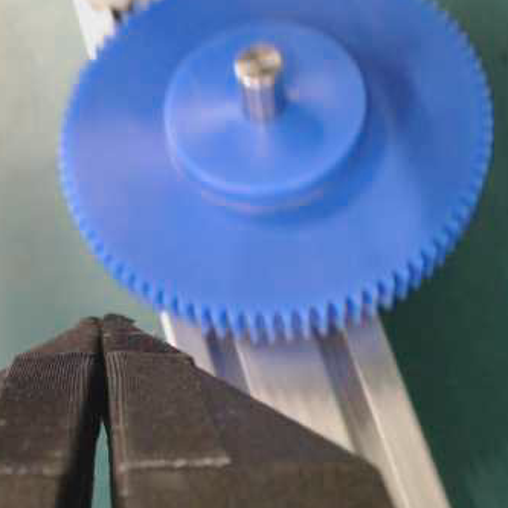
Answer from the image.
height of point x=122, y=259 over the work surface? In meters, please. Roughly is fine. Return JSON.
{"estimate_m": 0.05}
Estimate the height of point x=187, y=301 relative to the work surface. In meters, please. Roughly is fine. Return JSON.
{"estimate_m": 0.05}
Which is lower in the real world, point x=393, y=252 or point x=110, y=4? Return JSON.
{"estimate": "point x=110, y=4"}
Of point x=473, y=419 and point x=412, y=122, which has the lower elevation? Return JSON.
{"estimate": "point x=473, y=419"}
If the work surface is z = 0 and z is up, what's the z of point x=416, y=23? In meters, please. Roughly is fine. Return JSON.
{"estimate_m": 0.05}
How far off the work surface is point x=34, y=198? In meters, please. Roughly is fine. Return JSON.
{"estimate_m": 0.00}
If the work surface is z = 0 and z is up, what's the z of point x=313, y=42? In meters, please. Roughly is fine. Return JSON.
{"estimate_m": 0.06}
